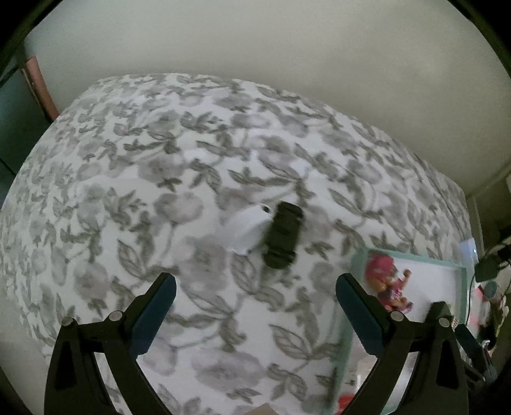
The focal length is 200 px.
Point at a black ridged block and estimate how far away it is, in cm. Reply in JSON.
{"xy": [284, 238], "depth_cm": 20.5}
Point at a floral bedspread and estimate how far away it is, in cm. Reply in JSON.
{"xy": [127, 166], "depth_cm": 24.7}
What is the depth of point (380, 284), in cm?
18.5
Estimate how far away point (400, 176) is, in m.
0.29
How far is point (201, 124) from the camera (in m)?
0.29
